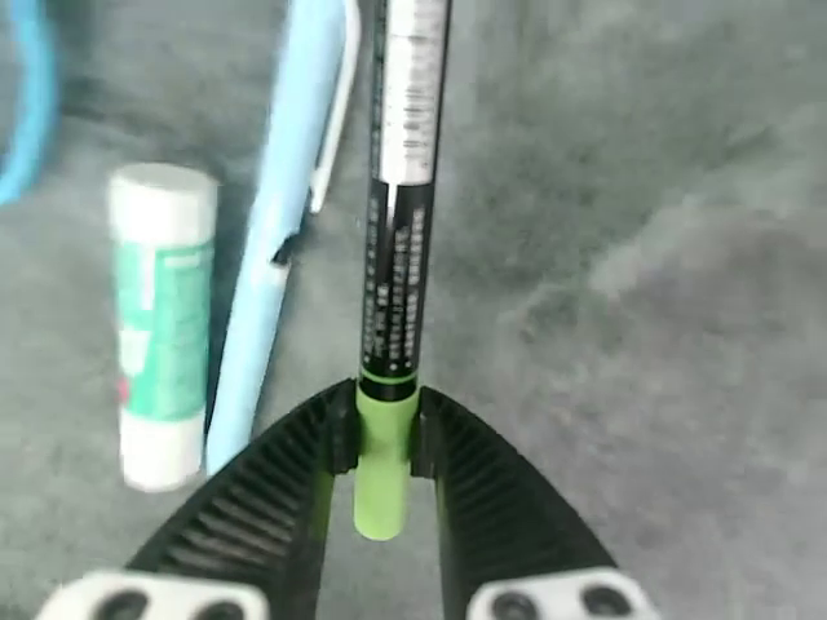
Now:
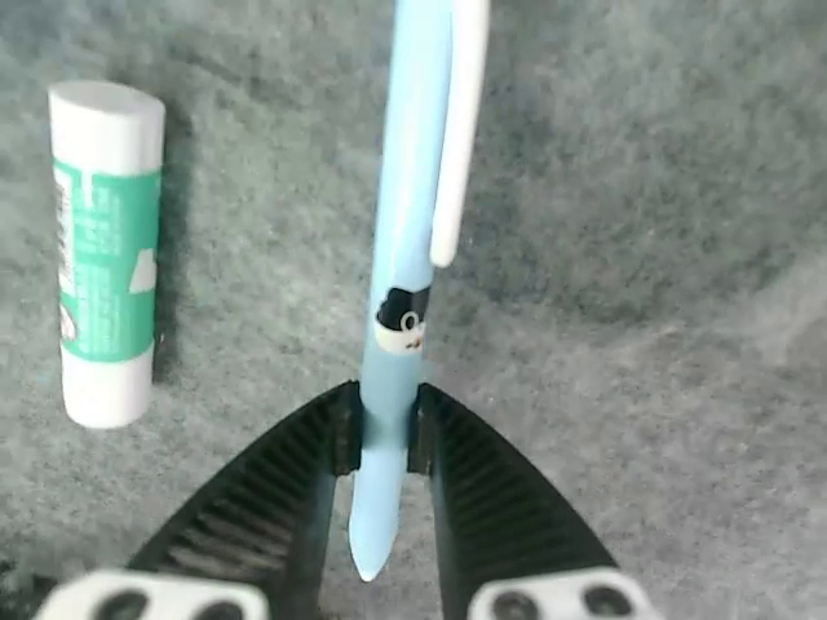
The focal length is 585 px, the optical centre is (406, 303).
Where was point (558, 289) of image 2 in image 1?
[464, 275]
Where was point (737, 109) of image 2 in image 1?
[587, 64]
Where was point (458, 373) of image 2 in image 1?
hidden
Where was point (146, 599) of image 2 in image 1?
on the gripper
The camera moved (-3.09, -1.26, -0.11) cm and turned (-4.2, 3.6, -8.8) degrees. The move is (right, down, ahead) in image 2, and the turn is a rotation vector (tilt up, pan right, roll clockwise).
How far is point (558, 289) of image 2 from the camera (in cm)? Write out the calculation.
Same point in image 1: (464, 275)
Lens distortion: small
Without the rotation = (464, 275) rotated by (4.2, -3.6, 8.8) degrees = (434, 239)
Parallax in x = 434 - 558 = -124 px
Pixels from centre = 434 - 406 = 28 px
Depth = (focal length · move right - pixels from centre · move ahead) / parallax = (585 · (-3.09) - 28 · (-0.11)) / (-124) = (-1807.65 - (-3.08)) / (-124) = -1804.57 / (-124) = 14.6 cm
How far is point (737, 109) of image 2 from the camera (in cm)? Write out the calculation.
Same point in image 1: (587, 64)
Lens distortion: small
Without the rotation = (587, 64) rotated by (4.2, -3.6, 8.8) degrees = (590, 46)
Parallax in x = 590 - 737 = -147 px
Pixels from centre = 590 - 406 = 184 px
Depth = (focal length · move right - pixels from centre · move ahead) / parallax = (585 · (-3.09) - 184 · (-0.11)) / (-147) = (-1807.65 - (-20.24)) / (-147) = -1787.41 / (-147) = 12.2 cm
